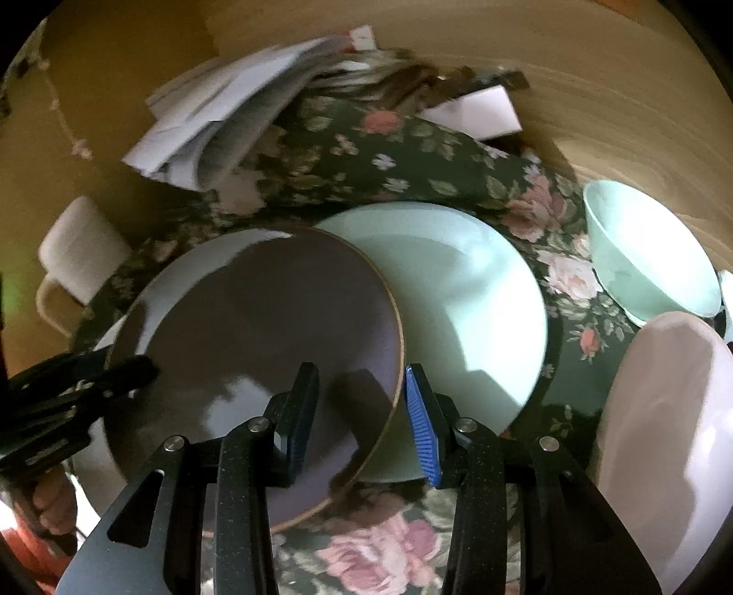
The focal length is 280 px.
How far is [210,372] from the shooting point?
14.6 cm

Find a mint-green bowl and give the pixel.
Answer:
[651, 247]

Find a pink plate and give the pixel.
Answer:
(664,440)

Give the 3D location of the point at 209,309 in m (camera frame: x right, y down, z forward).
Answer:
(-0.103, 0.004, 0.174)

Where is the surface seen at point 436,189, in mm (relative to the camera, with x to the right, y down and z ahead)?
(50, -74, 170)

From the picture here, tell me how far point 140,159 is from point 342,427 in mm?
236

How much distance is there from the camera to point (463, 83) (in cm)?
13.9

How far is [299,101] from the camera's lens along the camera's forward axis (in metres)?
0.143

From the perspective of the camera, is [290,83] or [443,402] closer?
[443,402]

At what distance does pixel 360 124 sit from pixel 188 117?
0.391 feet

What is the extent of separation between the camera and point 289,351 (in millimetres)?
147

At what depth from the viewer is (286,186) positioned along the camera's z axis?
0.615 feet

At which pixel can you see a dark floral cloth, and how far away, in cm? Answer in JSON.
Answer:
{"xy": [390, 151], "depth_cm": 15.4}

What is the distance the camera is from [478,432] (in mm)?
72

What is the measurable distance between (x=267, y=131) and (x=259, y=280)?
10.2 centimetres

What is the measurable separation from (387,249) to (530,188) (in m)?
0.115

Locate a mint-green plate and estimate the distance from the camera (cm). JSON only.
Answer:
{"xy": [463, 298], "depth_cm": 16.7}

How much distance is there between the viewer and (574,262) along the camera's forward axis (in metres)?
0.164

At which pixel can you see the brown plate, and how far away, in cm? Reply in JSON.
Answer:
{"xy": [257, 343], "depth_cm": 15.4}

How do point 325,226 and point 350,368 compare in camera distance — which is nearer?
point 350,368

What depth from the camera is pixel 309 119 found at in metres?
0.148

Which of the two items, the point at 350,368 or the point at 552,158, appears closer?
the point at 350,368
